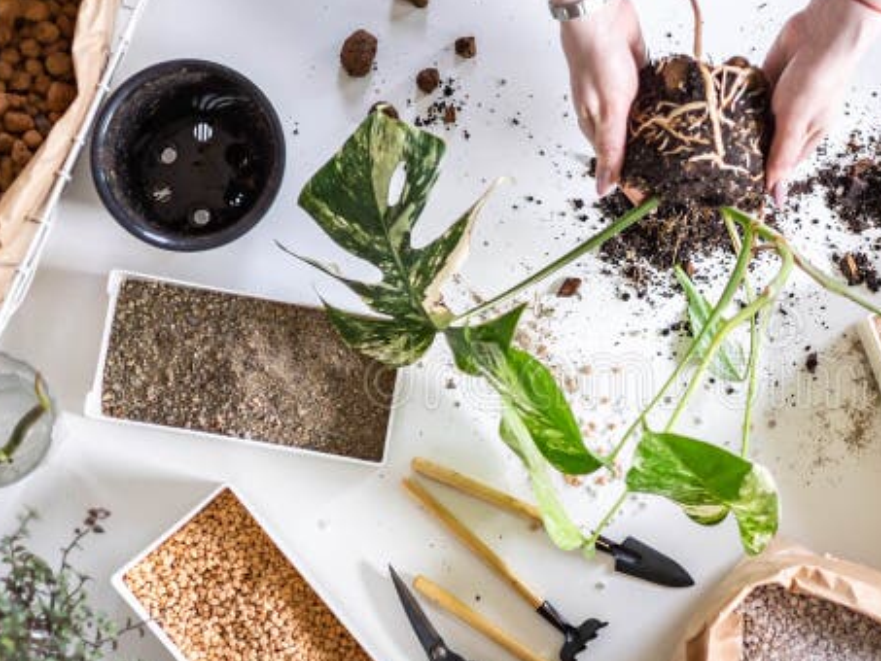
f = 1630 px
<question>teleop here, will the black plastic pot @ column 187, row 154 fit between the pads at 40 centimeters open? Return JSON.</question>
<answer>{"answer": true}</answer>
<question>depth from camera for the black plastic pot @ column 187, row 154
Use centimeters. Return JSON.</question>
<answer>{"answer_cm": 132.6}</answer>
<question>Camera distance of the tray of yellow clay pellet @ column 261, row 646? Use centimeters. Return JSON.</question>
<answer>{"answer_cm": 133.4}</answer>
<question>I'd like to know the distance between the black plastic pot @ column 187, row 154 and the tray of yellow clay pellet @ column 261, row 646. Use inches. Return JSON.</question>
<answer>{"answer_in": 16.0}</answer>
